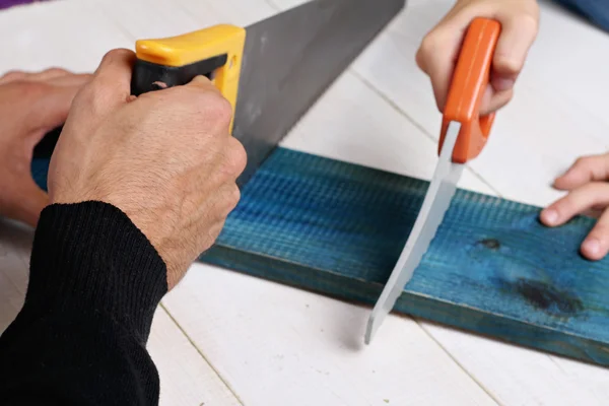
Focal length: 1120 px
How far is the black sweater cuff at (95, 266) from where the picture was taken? 611 mm
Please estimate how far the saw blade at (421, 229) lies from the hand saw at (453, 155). 57 mm
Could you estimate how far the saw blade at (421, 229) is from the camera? 769 mm
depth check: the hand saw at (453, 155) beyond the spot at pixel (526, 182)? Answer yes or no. no
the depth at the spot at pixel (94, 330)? 598 mm
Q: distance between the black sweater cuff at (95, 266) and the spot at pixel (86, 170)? 60 mm
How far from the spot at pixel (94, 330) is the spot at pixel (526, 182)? 496 mm
